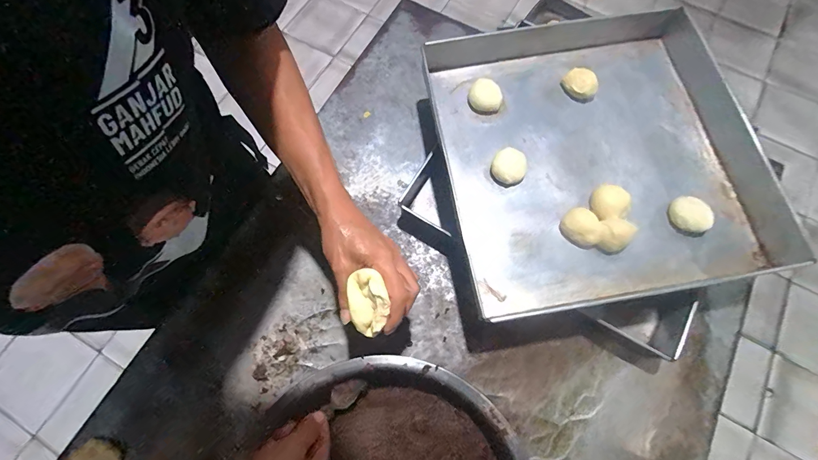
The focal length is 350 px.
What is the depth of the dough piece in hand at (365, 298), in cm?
38.1
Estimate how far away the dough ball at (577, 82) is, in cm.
59.4
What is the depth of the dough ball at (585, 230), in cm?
51.6
